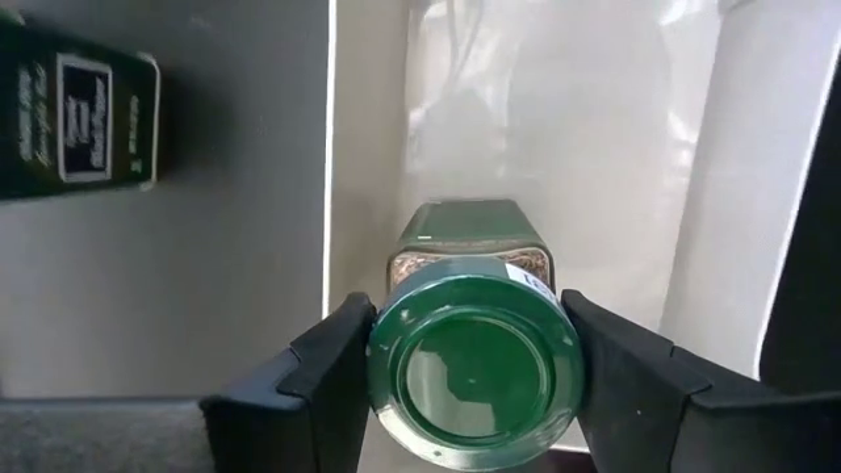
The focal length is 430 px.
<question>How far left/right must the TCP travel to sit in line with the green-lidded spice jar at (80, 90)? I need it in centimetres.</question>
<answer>Left by 13.5 cm</answer>
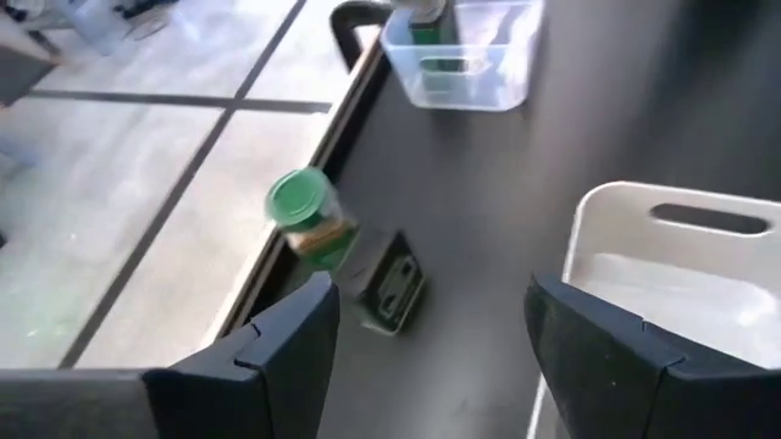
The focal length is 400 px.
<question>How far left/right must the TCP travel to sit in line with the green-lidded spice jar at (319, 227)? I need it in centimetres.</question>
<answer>Left by 6.1 cm</answer>
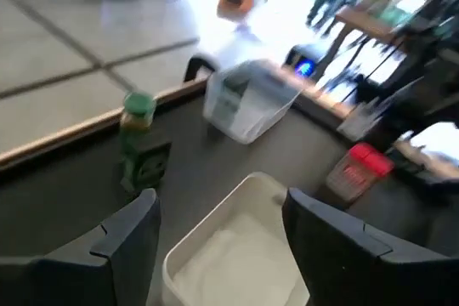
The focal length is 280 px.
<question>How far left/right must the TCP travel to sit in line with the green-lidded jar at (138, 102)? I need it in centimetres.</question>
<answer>Left by 8.9 cm</answer>
